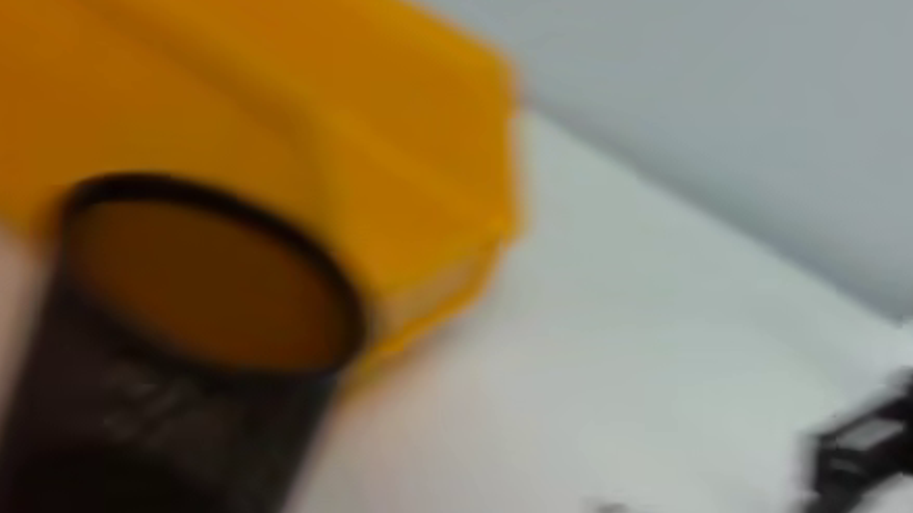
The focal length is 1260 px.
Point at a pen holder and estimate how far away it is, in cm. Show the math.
Position in the image: (161, 416)
Endpoints: (20, 367), (292, 491)
Size in the image = sqrt((292 - 20)^2 + (491 - 367)^2) = 299 px
True size ≈ 7.5 cm
Depth = focal length * true size / size in the image = 1260 * 7.5 / 299 = 31.6 cm
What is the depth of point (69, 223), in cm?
32.5
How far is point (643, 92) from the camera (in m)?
0.811
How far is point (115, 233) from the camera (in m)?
0.340
